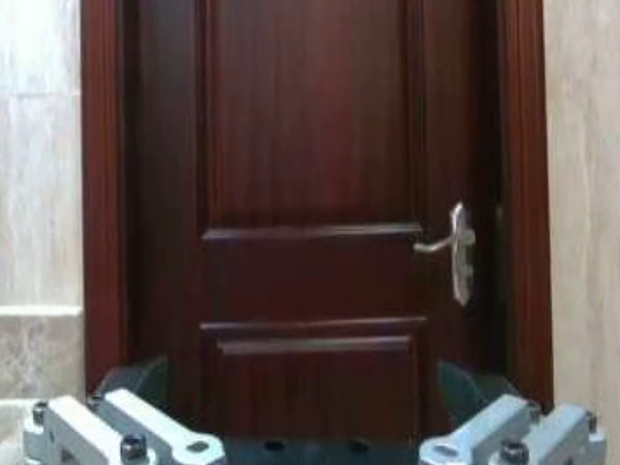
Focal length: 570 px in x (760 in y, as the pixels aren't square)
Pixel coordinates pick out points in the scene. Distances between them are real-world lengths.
The distance of the point at column 229, row 383 from the point at column 138, row 182 is about 33.9cm.
Looking through the camera, the point at column 316, row 387 is about 112.4cm away.
The depth at the point at column 137, row 285 is 105.4cm.
Looking through the camera, the point at column 7, row 42 is about 99.0cm away.
The vector from the point at column 316, row 387 to the point at column 70, row 280 has a length of 48.4cm.
